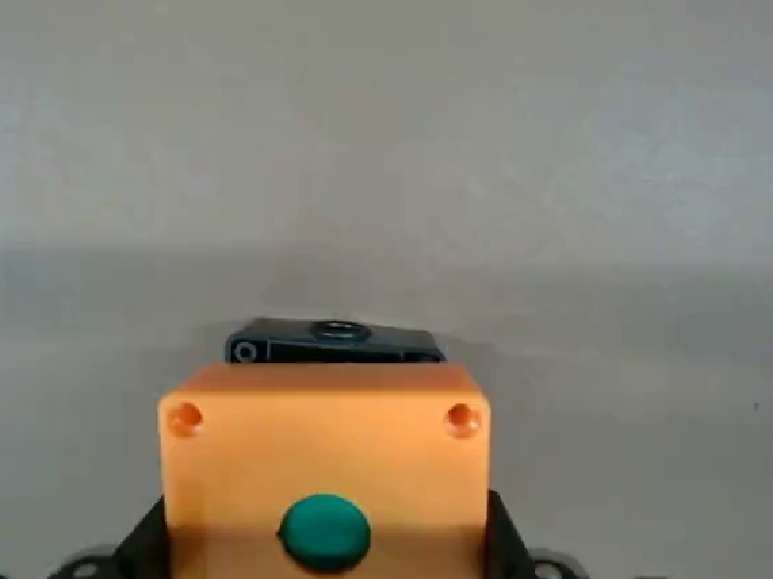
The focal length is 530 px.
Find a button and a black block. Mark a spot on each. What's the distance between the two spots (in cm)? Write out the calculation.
Button: at (324, 532), depth ≈ 12.6 cm
Black block: at (335, 341), depth ≈ 17.0 cm
Offset across the image ≈ 4.5 cm
Depth offset = 17.0 - 12.6 = 4.4 cm
Straight-line distance = sqrt(offset across the image^2 + depth offset^2) = sqrt(4.5^2 + 4.4^2) = 6.3 cm
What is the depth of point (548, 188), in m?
0.185
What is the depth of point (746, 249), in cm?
18.8
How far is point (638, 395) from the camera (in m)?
0.199
